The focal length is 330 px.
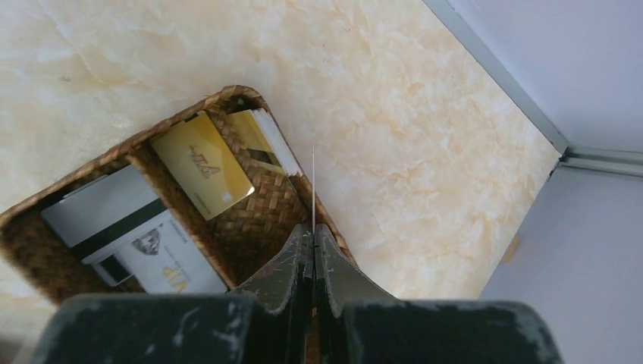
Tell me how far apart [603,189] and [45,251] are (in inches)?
25.98

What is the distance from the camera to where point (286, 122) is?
326 millimetres

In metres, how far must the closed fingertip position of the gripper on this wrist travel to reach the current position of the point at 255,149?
0.15

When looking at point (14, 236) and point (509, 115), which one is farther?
point (509, 115)

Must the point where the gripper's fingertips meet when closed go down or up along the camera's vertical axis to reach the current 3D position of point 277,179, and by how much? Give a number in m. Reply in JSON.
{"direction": "up", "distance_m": 0.025}

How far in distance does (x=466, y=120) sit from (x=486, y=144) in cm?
5.0

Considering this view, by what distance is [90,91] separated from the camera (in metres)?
0.26

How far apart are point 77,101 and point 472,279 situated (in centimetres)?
51.1

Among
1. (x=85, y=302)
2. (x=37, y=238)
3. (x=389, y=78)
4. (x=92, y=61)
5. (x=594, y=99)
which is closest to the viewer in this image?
(x=85, y=302)

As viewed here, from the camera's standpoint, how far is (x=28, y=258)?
212mm

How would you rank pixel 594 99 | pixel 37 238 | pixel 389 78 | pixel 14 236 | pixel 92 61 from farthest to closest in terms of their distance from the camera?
pixel 594 99 → pixel 389 78 → pixel 92 61 → pixel 37 238 → pixel 14 236

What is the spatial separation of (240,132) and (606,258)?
19.52 inches

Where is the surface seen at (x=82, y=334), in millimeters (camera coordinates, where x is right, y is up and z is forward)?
(-23, -14, 31)

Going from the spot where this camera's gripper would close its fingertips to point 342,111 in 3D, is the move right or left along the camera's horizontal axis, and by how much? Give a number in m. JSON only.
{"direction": "right", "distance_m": 0.026}

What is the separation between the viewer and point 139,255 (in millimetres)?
287

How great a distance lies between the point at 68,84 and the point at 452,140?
0.39 m

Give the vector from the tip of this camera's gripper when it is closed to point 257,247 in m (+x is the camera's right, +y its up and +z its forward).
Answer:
(-0.062, -0.044, 0.187)

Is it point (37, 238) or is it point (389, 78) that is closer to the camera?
point (37, 238)

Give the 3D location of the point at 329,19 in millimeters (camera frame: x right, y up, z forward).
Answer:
(8, 163, 322)

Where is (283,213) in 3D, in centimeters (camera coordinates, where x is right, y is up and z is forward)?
(-4.0, -3.0, 34.0)

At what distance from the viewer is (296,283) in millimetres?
83

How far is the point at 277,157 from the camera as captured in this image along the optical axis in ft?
0.78

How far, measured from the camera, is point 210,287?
294 mm

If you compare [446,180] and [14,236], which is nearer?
[14,236]

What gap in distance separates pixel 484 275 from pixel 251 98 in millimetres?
431

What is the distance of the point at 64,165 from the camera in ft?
0.86

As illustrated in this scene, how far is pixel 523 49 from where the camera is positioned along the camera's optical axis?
0.38 m
